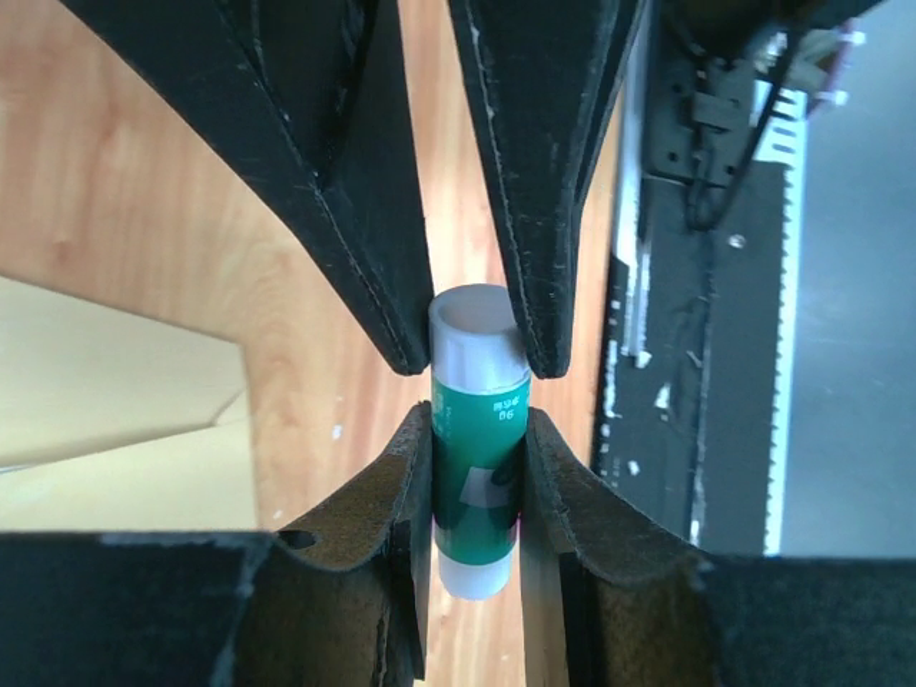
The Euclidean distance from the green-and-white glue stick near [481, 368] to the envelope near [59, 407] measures 236 millimeters.
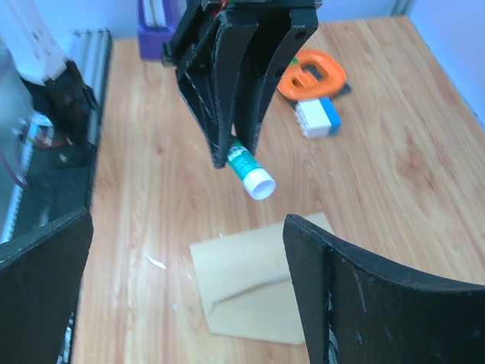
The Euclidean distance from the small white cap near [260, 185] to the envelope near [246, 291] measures 280 millimeters.
